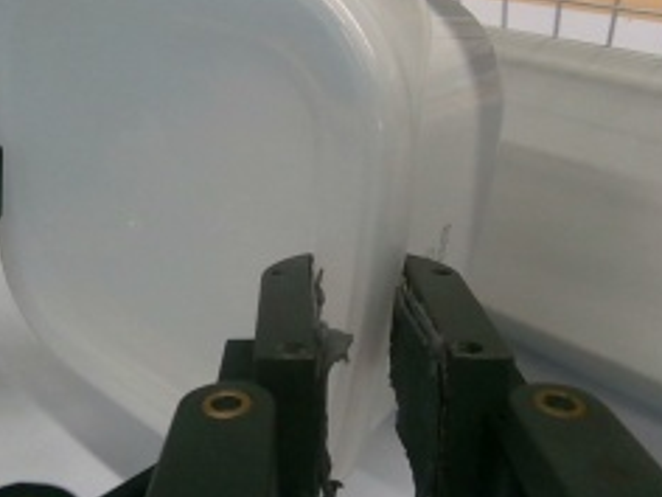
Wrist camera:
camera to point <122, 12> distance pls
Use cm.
12.9 centimetres
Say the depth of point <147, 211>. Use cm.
15.8 centimetres
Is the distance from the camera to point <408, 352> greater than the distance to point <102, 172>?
no
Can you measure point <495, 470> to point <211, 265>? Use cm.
9.0 centimetres
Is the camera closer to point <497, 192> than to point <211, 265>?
no
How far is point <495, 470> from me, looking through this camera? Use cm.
7.6 centimetres
